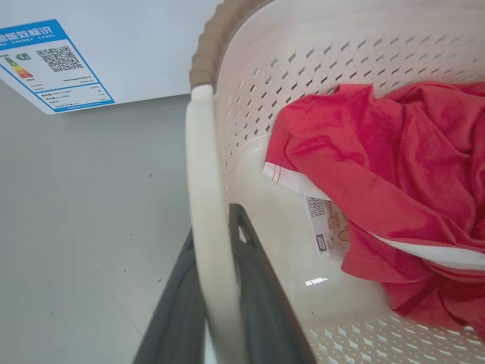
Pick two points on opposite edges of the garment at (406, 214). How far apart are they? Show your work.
True span ≈ 19.2 cm
Endpoints: (406, 86), (406, 317)
Span in the image = 317 - 86 = 231 px
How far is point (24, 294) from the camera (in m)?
0.218
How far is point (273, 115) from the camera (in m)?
0.215
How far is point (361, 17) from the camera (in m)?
0.144
